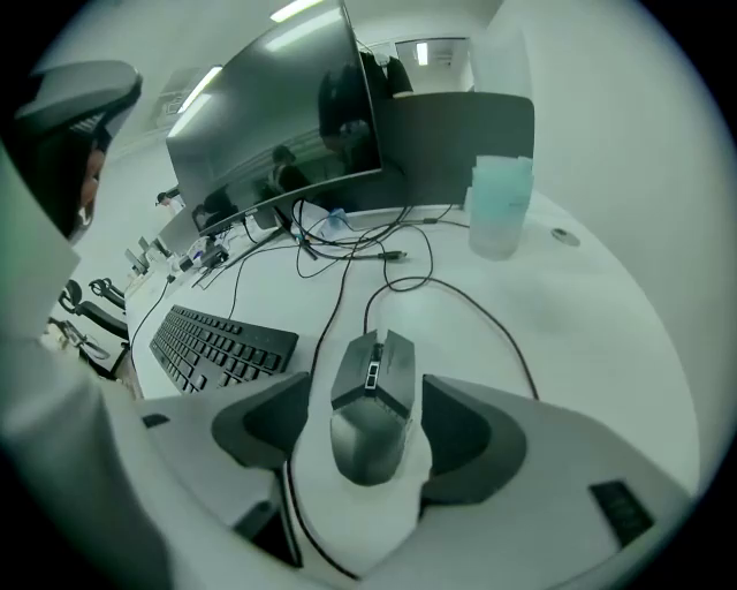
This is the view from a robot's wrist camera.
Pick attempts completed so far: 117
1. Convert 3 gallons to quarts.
12 quarts
2. Checking: how far is point (492, 311) from my camera right now?
About 0.169 metres.
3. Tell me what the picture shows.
A gripper's two jaws are on either side of a dark grey computer mouse on a white desk, with a keyboard, a monitor, tangled cables and a pale blue translucent container nearby.
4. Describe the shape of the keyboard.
It is a long, flat rectangle.
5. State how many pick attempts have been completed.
117 pick attempts
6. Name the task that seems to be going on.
Grasping a computer mouse
7. Please report the distance between the lens and point (480, 167).
0.162 metres.
